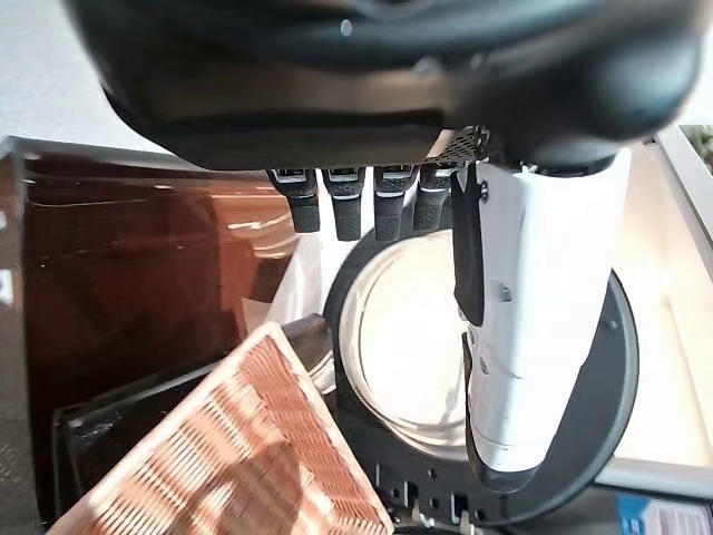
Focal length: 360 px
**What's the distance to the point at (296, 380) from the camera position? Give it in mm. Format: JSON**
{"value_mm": 341}

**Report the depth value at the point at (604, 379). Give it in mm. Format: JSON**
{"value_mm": 343}

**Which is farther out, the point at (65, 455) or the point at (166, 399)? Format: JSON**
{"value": "point at (166, 399)"}

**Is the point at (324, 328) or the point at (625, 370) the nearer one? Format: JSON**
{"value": "point at (625, 370)"}

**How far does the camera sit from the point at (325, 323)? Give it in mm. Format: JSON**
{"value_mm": 537}

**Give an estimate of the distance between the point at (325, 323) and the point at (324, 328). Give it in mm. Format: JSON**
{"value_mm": 8}

